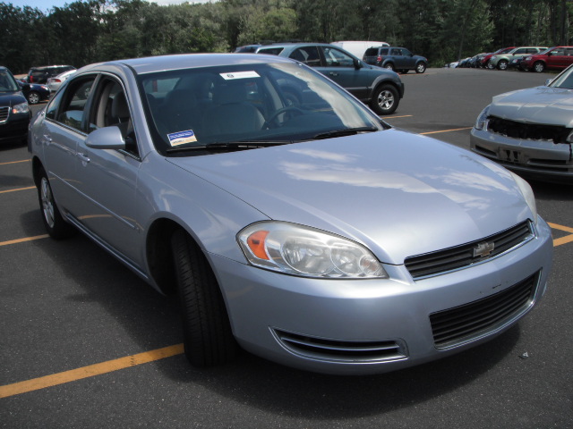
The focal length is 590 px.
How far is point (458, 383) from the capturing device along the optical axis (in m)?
2.79

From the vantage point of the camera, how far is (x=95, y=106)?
13.9ft

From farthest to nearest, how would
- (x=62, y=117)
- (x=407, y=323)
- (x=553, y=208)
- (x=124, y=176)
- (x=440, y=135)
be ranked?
(x=440, y=135) > (x=553, y=208) > (x=62, y=117) > (x=124, y=176) > (x=407, y=323)

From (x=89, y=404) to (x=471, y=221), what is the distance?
6.38ft

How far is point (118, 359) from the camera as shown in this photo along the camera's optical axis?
3174 mm

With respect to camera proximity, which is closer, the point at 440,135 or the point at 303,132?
the point at 303,132

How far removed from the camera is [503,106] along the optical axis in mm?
6750

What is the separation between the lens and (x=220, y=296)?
9.25 ft

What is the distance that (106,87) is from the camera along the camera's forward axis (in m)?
4.18

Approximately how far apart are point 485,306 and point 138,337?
194 cm

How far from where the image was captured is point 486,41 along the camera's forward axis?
79.2 m

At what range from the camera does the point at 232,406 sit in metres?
2.70

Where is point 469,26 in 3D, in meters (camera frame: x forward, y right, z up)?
(77.31, 23.93, 24.63)

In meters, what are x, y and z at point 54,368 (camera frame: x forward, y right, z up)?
(3.11, -1.22, -0.81)

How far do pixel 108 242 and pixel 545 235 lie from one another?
2.66 m

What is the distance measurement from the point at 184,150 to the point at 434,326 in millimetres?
1702

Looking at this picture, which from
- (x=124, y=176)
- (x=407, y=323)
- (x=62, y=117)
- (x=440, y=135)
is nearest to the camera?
(x=407, y=323)

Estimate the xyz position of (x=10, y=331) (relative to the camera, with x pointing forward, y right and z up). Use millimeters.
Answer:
(3559, -1661, -703)

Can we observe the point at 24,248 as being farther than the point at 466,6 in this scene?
No

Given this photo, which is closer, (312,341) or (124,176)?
(312,341)

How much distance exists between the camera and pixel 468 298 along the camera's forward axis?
2492 millimetres

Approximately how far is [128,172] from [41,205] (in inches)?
97.2

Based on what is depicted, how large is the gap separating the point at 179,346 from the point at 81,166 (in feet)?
5.20
